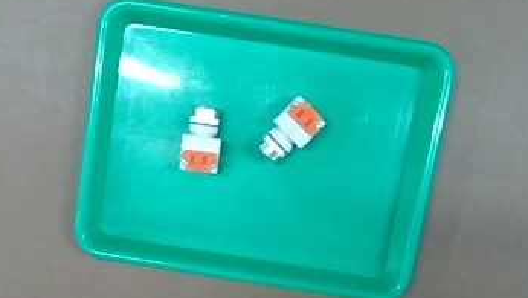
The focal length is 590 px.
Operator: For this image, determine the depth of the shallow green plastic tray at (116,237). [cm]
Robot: 61 cm
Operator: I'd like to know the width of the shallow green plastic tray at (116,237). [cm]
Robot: 34 cm
